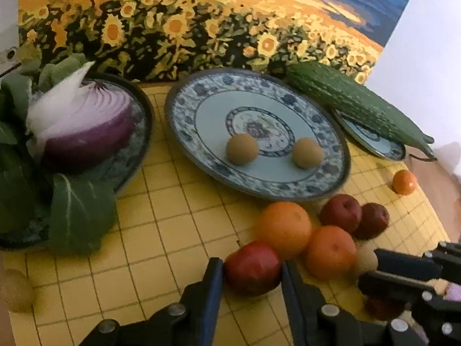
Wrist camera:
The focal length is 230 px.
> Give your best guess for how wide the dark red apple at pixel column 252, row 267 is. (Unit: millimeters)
30 mm
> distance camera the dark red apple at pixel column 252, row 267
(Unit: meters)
0.111 m
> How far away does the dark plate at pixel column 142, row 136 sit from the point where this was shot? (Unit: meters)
0.147 m
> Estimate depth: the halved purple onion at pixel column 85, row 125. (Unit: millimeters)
90 mm
